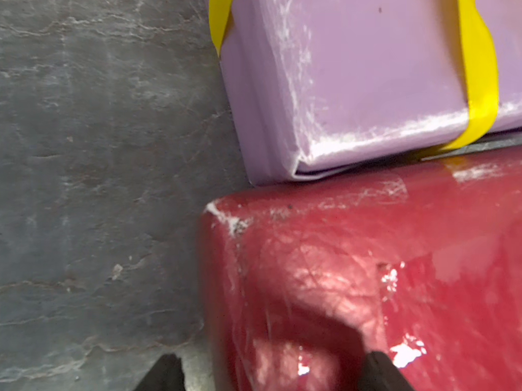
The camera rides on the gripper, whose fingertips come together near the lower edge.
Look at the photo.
Along the approach direction, how far is the lilac box seen at (342, 62) past the fingertips (inches)? Tell me briefly.
1.5 inches in the pointing direction.
How far forward of the tool tip is the shiny red paper-wrapped box seen at (434, 262), along the tool axis (inches)? Tell me briefly.
Around 0.7 inches forward.
To aim at the lilac box seen at (342, 62), where should the TCP go, across and up or down (inches)? Answer in a sentence.
Translate 0.9 inches right and 2.9 inches up.
To line the hand up with the shiny red paper-wrapped box seen at (434, 262), how far left or right, and how far up or down (inches)? Tell me briefly.
2.0 inches right and 0.9 inches up in the gripper's frame.
